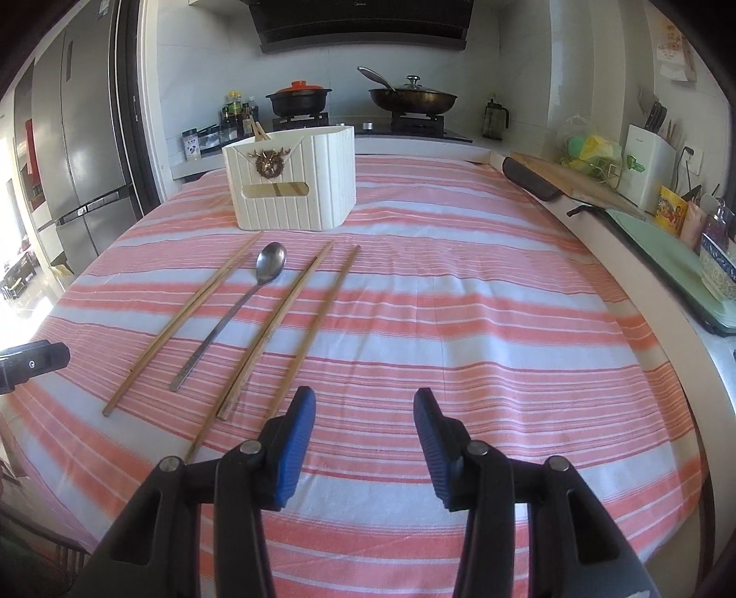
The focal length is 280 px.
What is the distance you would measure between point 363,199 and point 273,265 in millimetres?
226

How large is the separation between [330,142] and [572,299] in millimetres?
317

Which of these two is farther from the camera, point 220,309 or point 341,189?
point 341,189

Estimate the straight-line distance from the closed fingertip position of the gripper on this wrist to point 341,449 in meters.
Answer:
0.04

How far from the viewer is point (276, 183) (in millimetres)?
310

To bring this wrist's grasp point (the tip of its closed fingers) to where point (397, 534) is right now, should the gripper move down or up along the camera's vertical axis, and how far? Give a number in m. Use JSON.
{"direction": "down", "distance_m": 0.071}

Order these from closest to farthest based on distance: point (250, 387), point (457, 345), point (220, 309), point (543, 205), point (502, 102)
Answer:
point (250, 387) < point (457, 345) < point (220, 309) < point (543, 205) < point (502, 102)

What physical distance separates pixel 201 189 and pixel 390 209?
0.50 meters

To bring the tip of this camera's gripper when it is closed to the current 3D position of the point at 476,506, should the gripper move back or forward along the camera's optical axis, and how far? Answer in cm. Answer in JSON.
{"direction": "back", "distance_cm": 7.6}

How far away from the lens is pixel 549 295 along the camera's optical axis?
0.811ft

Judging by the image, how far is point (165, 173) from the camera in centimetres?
68.0

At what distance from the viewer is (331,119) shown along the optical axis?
1072 mm

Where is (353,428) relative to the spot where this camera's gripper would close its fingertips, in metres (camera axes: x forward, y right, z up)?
(0.030, -0.007, -0.029)

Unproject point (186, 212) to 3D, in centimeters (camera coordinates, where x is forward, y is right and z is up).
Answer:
(44.3, -34.4, 20.5)

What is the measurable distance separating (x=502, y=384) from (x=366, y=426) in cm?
9.7

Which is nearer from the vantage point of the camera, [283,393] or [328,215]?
[283,393]

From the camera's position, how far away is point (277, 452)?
0.241 ft

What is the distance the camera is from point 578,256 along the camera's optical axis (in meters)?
0.31

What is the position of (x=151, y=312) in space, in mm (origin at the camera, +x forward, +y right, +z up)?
(238, -225, 6)

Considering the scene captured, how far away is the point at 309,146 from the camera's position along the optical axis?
0.885ft

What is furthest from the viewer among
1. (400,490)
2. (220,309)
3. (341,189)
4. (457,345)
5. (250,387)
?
(341,189)

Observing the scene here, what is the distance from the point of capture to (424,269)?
27.8cm

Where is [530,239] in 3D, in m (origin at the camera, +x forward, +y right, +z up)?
(0.334, 0.232, 0.109)

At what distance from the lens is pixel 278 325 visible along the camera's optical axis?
223mm

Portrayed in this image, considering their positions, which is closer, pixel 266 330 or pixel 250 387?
pixel 250 387

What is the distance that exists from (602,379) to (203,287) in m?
0.39

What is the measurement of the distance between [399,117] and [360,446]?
1.03 meters
